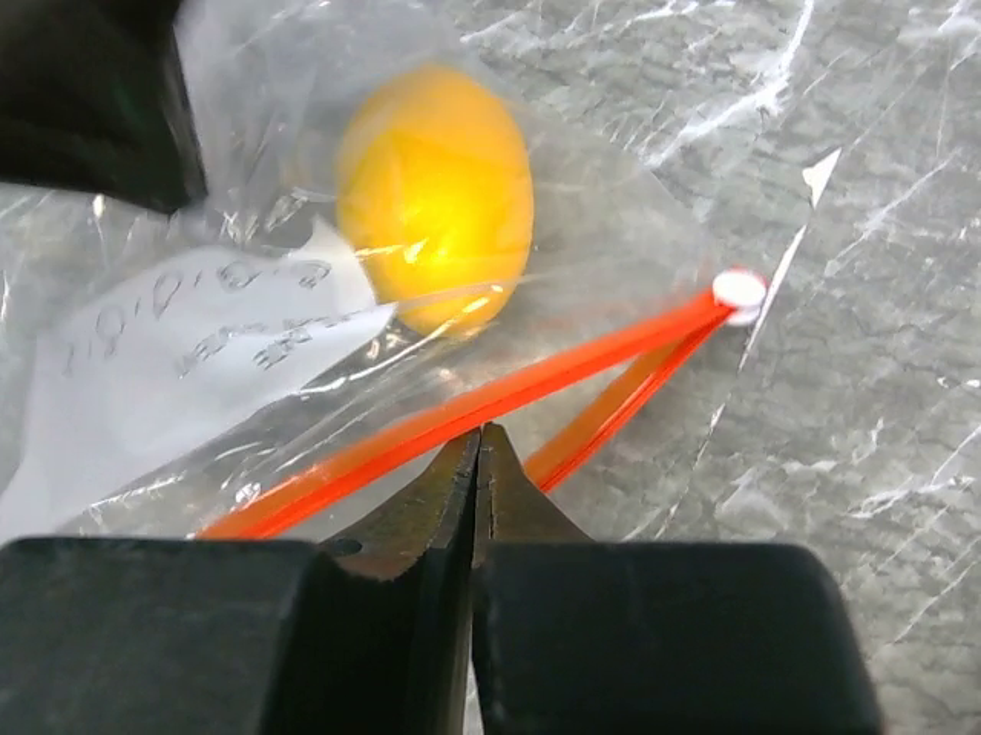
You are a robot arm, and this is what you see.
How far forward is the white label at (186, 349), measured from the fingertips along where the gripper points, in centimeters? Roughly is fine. Approximately 7 cm.
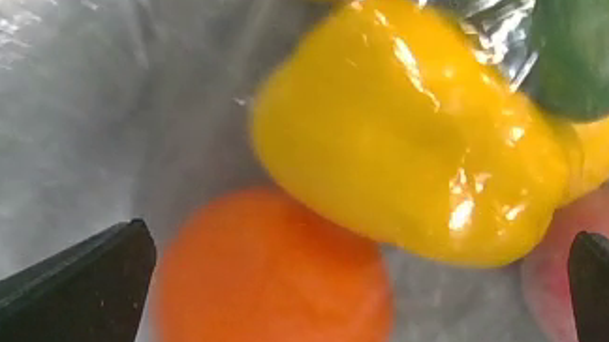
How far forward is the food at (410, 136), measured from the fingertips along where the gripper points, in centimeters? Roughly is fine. Approximately 5 cm.
